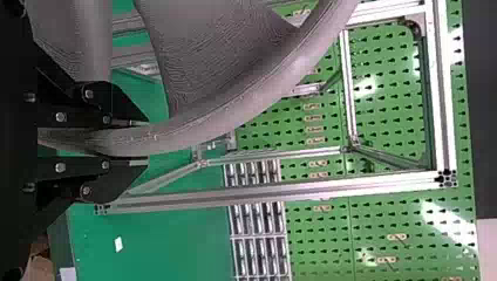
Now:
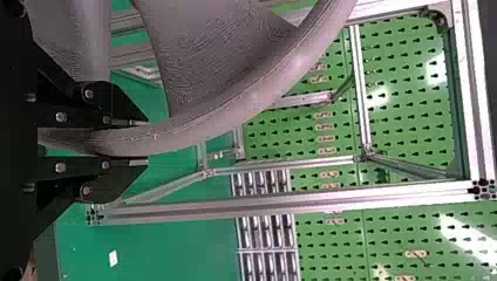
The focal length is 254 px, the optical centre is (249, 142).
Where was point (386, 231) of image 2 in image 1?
[369, 216]
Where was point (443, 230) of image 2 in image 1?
[422, 214]
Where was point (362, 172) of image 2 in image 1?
[349, 161]
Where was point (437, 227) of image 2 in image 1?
[417, 212]
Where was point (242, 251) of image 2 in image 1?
[234, 237]
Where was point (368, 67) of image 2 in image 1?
[356, 60]
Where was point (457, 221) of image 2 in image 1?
[435, 206]
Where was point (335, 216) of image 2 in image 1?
[323, 203]
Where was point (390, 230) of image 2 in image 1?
[374, 215]
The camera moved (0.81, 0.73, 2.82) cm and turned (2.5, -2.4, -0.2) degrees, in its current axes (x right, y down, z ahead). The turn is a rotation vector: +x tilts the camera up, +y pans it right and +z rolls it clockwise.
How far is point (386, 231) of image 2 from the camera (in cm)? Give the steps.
Match in image 1: (369, 216)
Lens distortion: small
Without the rotation = (369, 216) rotated by (-2.5, 2.4, 0.2) degrees = (384, 230)
Parallax in x = 384 - 386 = -2 px, too small to triangulate
Depth by eye ~ 102.6 cm
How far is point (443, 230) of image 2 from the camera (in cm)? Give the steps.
Match in image 1: (422, 214)
Lens distortion: small
Without the rotation = (422, 214) rotated by (-2.5, 2.4, 0.2) degrees = (440, 229)
Parallax in x = 440 - 443 = -3 px, too small to triangulate
Depth by eye ~ 98.7 cm
